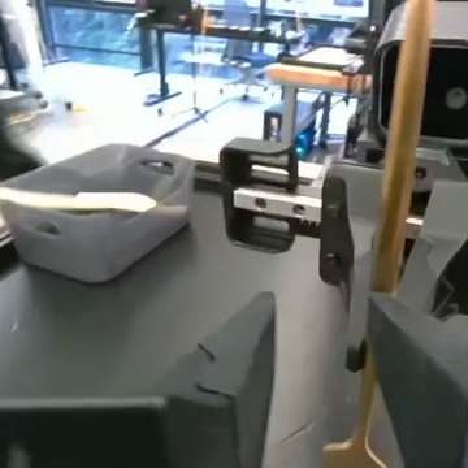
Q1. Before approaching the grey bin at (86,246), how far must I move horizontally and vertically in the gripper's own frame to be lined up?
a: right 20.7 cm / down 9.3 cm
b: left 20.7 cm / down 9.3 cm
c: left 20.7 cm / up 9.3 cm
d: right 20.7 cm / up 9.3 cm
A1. b

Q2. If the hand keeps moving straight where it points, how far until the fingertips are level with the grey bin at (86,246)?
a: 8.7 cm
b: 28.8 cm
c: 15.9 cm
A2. b

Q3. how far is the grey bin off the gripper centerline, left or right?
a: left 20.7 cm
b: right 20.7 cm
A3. a

